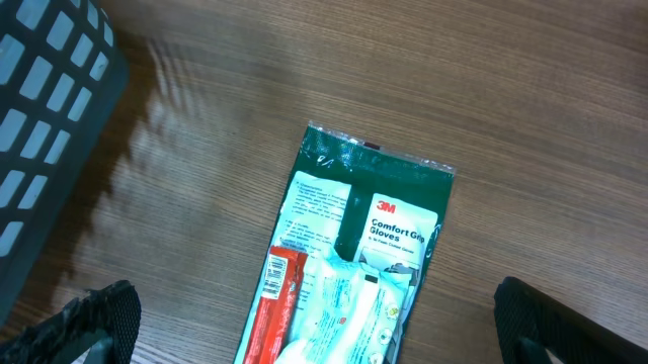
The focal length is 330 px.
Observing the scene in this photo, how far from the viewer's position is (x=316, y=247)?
0.899 ft

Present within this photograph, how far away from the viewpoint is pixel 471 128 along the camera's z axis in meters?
0.31

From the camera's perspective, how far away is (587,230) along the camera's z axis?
0.30 meters

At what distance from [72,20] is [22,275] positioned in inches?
8.26

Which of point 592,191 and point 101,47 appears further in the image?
point 592,191

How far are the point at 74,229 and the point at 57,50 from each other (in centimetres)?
15.4

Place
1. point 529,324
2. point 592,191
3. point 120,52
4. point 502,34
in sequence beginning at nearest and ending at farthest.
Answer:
1. point 529,324
2. point 120,52
3. point 592,191
4. point 502,34

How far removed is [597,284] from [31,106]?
0.46 metres

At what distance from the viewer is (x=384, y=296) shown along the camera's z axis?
25.4 centimetres

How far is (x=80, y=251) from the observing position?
28.2cm

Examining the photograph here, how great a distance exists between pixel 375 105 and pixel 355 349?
211 mm

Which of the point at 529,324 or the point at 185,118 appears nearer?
the point at 529,324

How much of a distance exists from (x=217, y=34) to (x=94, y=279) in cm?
24.9

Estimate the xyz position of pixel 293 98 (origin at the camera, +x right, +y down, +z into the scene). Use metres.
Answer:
(-0.030, -0.080, 0.311)

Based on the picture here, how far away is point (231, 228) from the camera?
0.950 ft

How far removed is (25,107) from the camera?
0.20 metres

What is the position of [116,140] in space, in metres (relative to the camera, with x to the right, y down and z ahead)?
(-0.190, -0.039, 0.299)

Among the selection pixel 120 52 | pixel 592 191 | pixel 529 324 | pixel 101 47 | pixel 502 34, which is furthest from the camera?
pixel 502 34

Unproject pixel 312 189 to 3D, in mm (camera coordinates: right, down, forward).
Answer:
(-11, 6, 287)

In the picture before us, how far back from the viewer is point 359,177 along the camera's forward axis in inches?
11.49

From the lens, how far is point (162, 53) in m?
0.32

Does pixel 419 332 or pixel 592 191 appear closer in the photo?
pixel 419 332

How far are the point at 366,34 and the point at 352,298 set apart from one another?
24.8 cm
